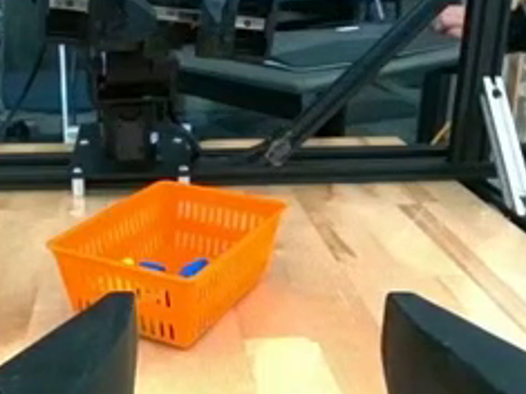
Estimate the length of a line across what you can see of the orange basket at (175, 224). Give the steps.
Actual span: about 13.7 cm
Edges: (72, 229), (255, 281)
Apparent span = sqrt((255 - 72)^2 + (281 - 229)^2) = 190 px
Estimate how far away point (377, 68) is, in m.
0.748
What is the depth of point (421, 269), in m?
0.584
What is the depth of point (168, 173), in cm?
74.8
